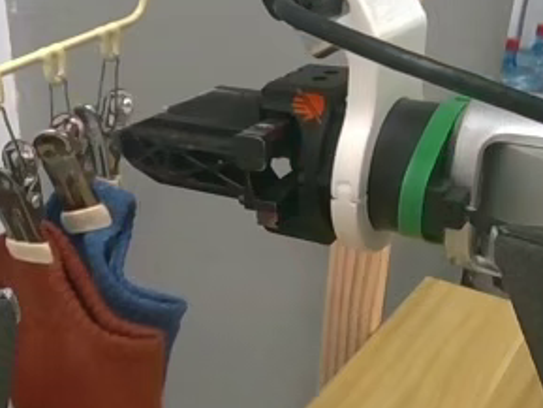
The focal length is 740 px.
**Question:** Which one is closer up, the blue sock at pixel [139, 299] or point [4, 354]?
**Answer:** point [4, 354]

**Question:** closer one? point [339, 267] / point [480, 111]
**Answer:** point [480, 111]

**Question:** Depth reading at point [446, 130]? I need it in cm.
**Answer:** 24.9 centimetres

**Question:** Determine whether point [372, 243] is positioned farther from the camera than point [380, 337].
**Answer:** no

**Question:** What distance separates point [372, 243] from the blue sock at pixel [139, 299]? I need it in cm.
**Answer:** 9.0 centimetres

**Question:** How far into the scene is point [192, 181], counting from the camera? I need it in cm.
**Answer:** 28.9 centimetres

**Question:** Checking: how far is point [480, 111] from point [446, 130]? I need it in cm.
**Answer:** 1.2 centimetres

